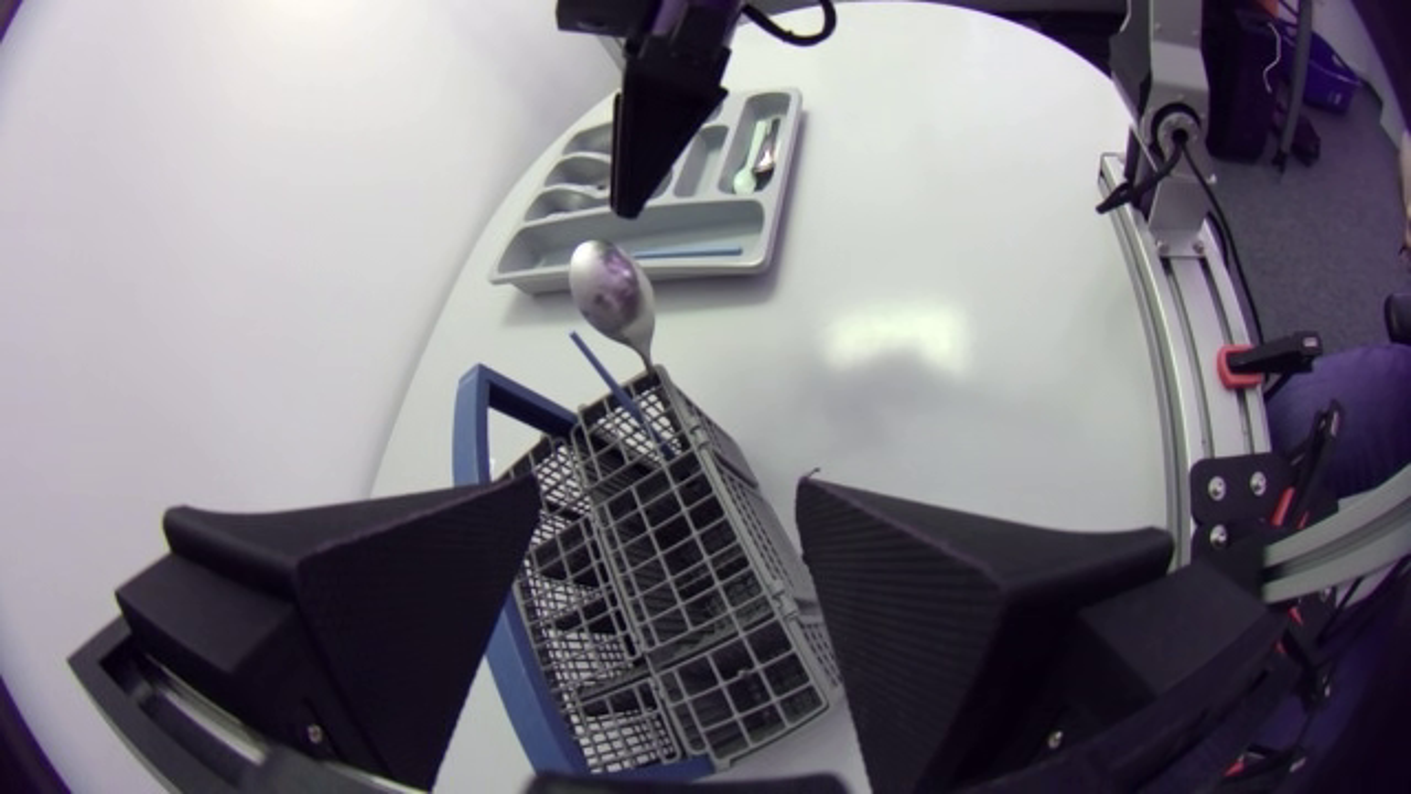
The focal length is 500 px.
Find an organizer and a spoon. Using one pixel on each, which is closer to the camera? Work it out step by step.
Organizer: pixel (697, 219), depth ≈ 51.0 cm
Spoon: pixel (609, 285), depth ≈ 27.2 cm
Compare the depths: 27.2 < 51.0
Closer to the camera: spoon
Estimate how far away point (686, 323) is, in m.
0.473
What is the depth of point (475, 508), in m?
0.078
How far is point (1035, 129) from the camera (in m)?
0.382
